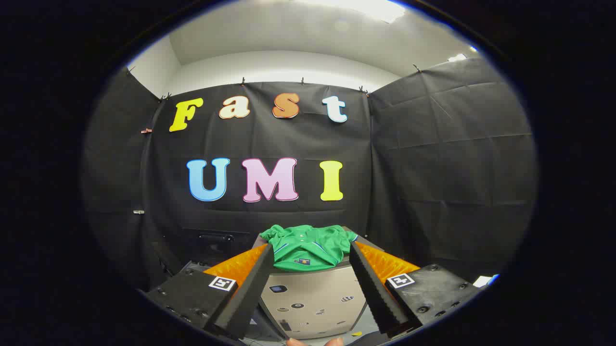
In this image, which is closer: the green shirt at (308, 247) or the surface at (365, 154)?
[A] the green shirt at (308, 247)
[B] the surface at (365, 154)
A
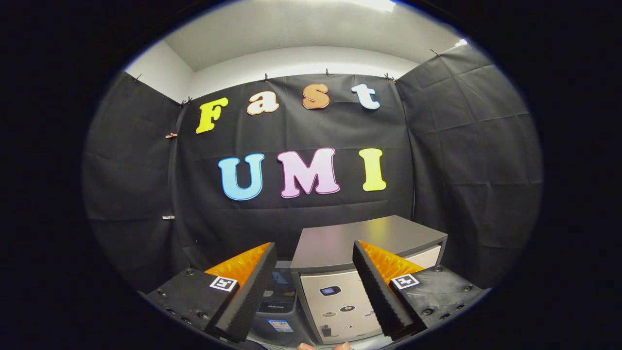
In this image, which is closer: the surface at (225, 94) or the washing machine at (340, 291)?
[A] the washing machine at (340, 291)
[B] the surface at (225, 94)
A
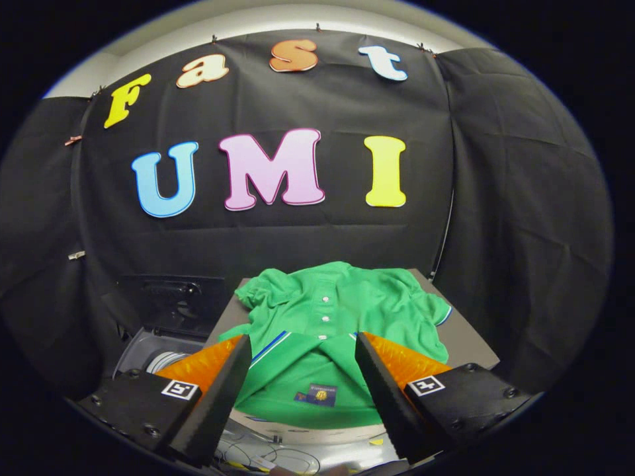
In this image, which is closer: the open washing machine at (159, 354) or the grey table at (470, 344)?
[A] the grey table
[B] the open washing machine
A
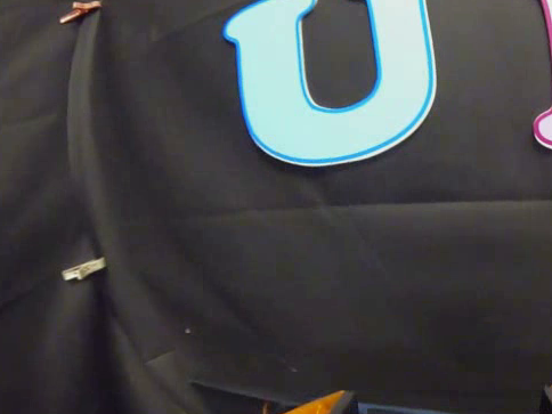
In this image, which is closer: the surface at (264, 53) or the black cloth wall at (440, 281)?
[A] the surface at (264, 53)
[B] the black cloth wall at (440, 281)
B
